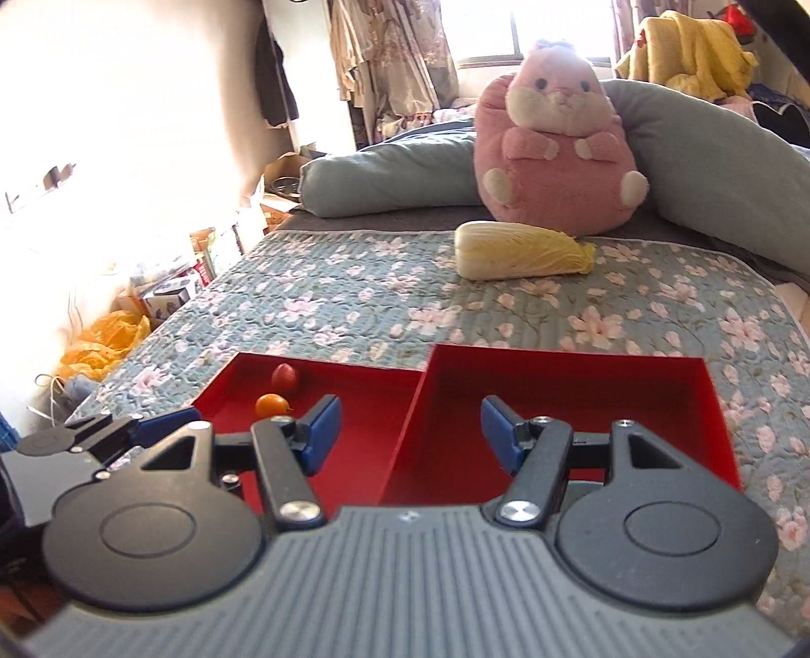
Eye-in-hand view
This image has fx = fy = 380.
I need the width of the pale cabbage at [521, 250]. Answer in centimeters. Probably around 7.2 cm.
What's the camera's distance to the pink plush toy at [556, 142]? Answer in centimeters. I'd say 54.9 cm.
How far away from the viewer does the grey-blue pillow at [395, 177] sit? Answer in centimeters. Estimated at 77.1 cm.
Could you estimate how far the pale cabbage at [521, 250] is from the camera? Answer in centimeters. About 48.5 cm.
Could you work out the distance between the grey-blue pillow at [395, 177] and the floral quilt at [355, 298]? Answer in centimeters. Just about 35.8 cm.
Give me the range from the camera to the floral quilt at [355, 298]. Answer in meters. Its depth is about 0.538 m.
